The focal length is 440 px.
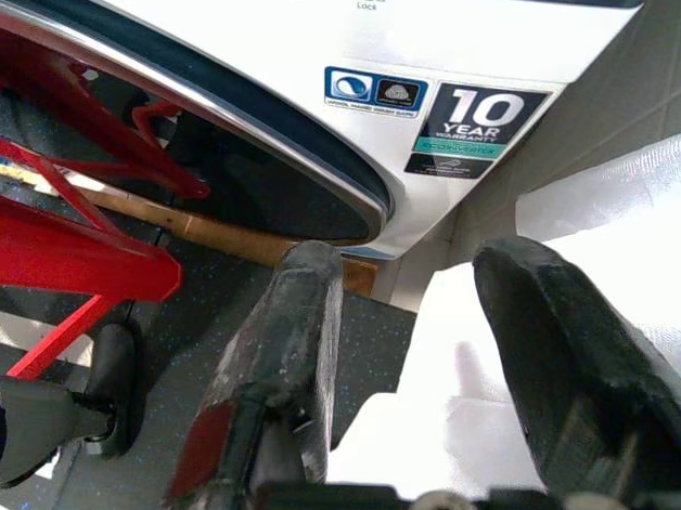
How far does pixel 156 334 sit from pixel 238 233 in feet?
0.693

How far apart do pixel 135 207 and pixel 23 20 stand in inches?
25.82

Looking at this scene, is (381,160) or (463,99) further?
(381,160)

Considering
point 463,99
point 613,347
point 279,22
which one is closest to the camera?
point 613,347

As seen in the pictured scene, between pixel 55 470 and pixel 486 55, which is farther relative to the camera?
pixel 55 470

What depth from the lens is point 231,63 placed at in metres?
0.205

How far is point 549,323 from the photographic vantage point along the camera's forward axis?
0.222ft

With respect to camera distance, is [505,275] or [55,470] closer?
[505,275]

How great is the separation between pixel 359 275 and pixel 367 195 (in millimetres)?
486

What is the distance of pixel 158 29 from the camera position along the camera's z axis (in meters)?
0.193

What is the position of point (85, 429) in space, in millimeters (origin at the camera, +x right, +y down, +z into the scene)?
(-318, 218, 549)

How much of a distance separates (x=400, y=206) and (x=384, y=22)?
0.210 m

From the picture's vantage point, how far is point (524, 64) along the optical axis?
0.174 meters

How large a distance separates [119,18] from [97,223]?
1.591ft

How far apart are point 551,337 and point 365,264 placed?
2.275 feet

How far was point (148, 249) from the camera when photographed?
0.669 meters

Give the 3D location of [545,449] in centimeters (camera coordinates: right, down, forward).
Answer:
(3.3, 3.2, 7.1)

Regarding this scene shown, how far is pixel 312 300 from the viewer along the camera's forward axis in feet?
0.224

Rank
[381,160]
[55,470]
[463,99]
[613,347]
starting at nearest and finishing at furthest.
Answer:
[613,347] → [463,99] → [381,160] → [55,470]

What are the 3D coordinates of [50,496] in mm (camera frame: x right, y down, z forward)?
(-444, 370, 678)

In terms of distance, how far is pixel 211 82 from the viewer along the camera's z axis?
21.0 cm

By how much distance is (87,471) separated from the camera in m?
0.678

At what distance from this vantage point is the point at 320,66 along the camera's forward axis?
0.195 metres
